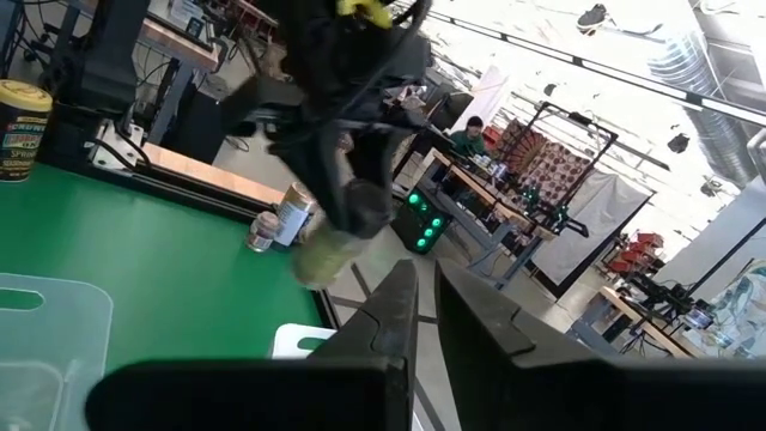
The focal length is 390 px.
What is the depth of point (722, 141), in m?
3.992
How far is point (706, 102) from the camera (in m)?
3.644
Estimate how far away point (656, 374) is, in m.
0.033
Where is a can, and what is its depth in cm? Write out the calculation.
Location: (25, 101)
Opposite edges: (26, 83), (26, 178)
Apparent span = 178 - 83 = 95 px
Real span: about 11.4 cm
Depth = focal length * real span / apparent span = 390 * 11.4 / 95 = 46.8 cm
